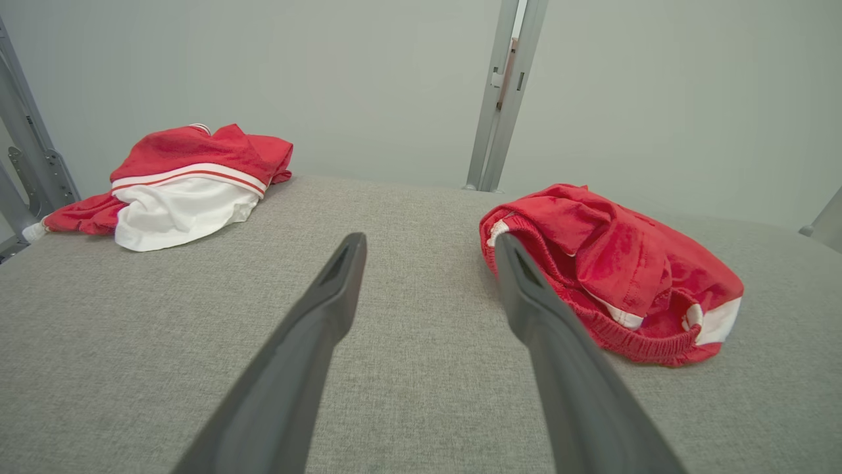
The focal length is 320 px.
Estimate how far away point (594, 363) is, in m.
0.062
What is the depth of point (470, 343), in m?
0.226
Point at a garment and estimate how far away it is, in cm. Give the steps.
Position in the image: (647, 287)
Edges: (490, 212), (727, 334)
Apparent size = √((727 − 490)² + (334 − 212)²) = 267 px
Real size ≈ 21.1 cm
Depth = focal length × real size / apparent size = 320 × 21.1 / 267 = 25.3 cm
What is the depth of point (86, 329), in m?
0.207
